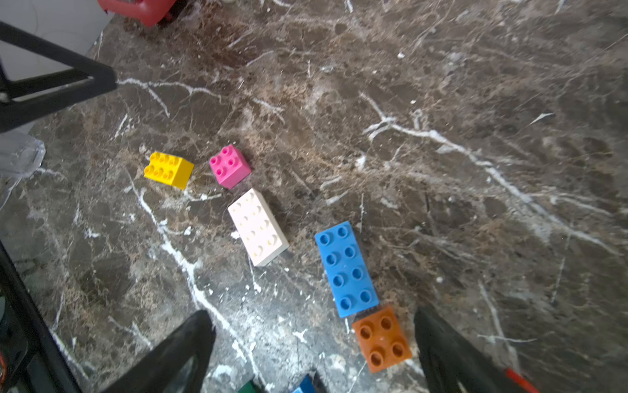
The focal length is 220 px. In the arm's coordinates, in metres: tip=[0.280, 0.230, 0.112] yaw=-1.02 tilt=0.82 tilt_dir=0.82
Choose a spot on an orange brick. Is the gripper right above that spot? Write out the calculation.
Orange brick: pixel (381, 339)
Where the gripper would land: (342, 302)
Offset right in the picture ~ 0.028 m
Offset up in the picture ~ -0.022 m
Picture right, in the arm's axes = (cos(yaw), sin(yaw)) = (cos(-1.02), sin(-1.02)) = (0.523, -0.852)
Picture up, in the arm's axes = (-sin(yaw), cos(yaw)) = (0.852, 0.523)
Move = offset right * picture right + offset up * picture up = 0.028 * (0.523, -0.852) + (-0.022) * (0.852, 0.523) = (-0.004, -0.035) m
Goal = tip + move = (0.280, 0.230) + (-0.004, -0.035) = (0.276, 0.195) m
Distance to move = sqrt((-0.004)**2 + (-0.035)**2) = 0.035 m
Lined up (within 0.02 m)? 0.035 >= 0.02, so no
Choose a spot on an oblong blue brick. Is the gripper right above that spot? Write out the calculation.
Oblong blue brick: pixel (346, 269)
Where the gripper would land: (342, 302)
Offset right in the picture ~ 0.004 m
Offset up in the picture ~ 0.023 m
Picture right, in the arm's axes = (cos(yaw), sin(yaw)) = (cos(-1.02), sin(-1.02)) = (0.523, -0.852)
Picture up, in the arm's axes = (-sin(yaw), cos(yaw)) = (0.852, 0.523)
Move = offset right * picture right + offset up * picture up = 0.004 * (0.523, -0.852) + 0.023 * (0.852, 0.523) = (0.022, 0.009) m
Goal = tip + move = (0.280, 0.230) + (0.022, 0.009) = (0.302, 0.239) m
Distance to move = sqrt(0.022**2 + 0.009**2) = 0.024 m
Lined up (within 0.02 m)? 0.024 >= 0.02, so no
